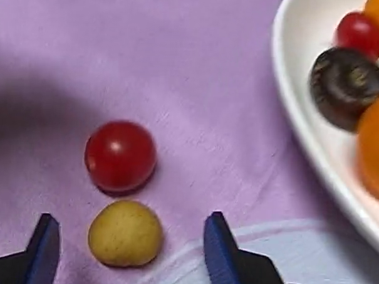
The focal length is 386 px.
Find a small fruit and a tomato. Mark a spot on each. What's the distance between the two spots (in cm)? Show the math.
Small fruit: at (124, 235), depth ≈ 13.0 cm
Tomato: at (120, 156), depth ≈ 14.9 cm
Gap in the image plane ≈ 2.6 cm
Depth gap = 14.9 − 13.0 = 1.9 cm
Straight-line distance = √(gap in the image plane² + depth gap²) = √(2.6² + 1.9²) = 3.2 cm
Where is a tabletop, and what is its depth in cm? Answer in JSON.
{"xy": [27, 29], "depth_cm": 24.3}
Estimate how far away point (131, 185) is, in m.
0.153
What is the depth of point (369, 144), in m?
0.129
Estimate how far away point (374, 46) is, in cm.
17.9
